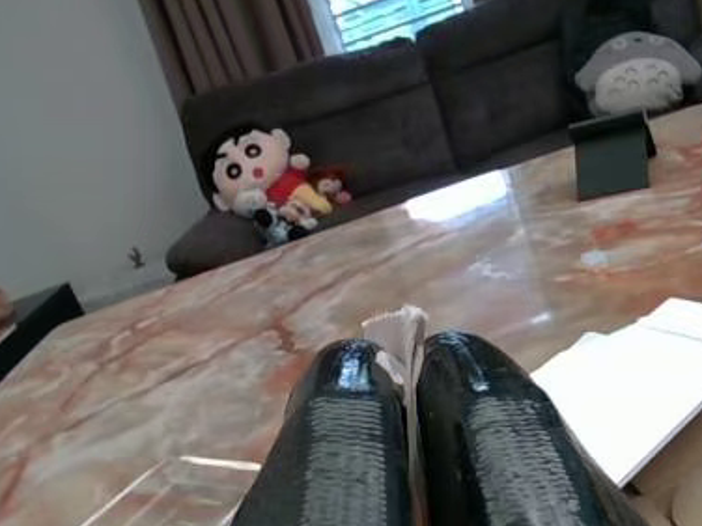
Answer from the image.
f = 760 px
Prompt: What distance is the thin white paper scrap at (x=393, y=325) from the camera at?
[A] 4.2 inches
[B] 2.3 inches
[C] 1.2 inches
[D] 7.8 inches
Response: [A] 4.2 inches

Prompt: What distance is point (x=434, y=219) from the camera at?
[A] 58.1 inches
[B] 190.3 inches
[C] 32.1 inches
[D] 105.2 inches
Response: [C] 32.1 inches

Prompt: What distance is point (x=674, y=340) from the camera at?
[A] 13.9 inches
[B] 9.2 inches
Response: [A] 13.9 inches

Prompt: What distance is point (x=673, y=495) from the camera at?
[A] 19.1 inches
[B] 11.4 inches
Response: [B] 11.4 inches

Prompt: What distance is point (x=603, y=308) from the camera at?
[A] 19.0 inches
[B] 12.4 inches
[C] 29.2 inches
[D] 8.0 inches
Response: [A] 19.0 inches

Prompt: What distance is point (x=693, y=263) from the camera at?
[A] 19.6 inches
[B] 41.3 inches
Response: [A] 19.6 inches

